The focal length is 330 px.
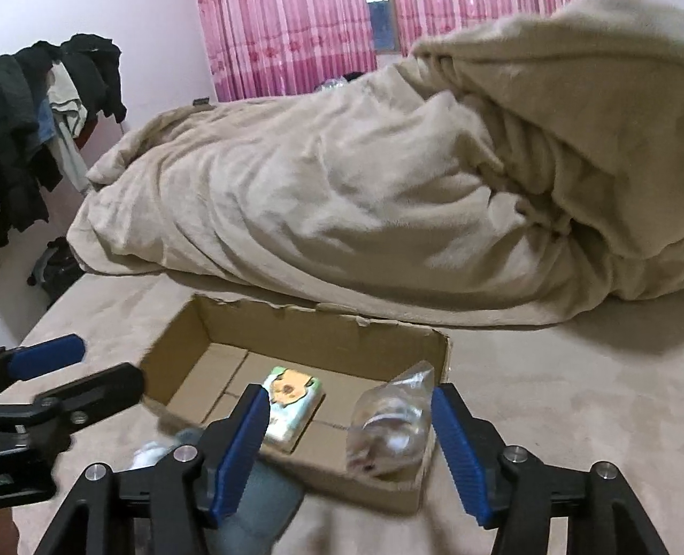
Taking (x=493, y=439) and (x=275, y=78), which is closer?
(x=493, y=439)

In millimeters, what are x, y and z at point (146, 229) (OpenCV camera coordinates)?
(-306, -81, 449)

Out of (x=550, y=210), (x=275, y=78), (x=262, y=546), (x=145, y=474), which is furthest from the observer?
(x=275, y=78)

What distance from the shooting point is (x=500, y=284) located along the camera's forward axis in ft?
1.012

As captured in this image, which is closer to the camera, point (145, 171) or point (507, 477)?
point (507, 477)

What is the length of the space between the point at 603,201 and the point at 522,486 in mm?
320

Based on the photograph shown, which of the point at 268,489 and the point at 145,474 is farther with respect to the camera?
the point at 268,489

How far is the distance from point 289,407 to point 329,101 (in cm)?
52.9

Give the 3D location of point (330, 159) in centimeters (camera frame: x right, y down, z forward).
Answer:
(-1.3, -12.8, 33.9)

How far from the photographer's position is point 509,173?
0.305 m

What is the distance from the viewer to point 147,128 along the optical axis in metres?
0.568

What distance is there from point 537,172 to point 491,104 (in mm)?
92

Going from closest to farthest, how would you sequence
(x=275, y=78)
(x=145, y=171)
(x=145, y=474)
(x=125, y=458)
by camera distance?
(x=145, y=474), (x=125, y=458), (x=145, y=171), (x=275, y=78)

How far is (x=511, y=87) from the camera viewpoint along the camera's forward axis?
240mm

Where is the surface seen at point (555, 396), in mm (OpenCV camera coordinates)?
(196, 105, 240)

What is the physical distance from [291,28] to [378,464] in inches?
109.36

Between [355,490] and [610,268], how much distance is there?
0.353m

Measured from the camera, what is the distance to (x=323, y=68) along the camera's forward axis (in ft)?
7.177

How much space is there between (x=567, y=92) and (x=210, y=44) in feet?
9.879

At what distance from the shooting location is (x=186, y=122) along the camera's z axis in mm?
637

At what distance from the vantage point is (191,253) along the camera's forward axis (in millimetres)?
415

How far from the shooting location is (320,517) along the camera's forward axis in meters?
0.187

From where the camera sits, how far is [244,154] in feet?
1.374
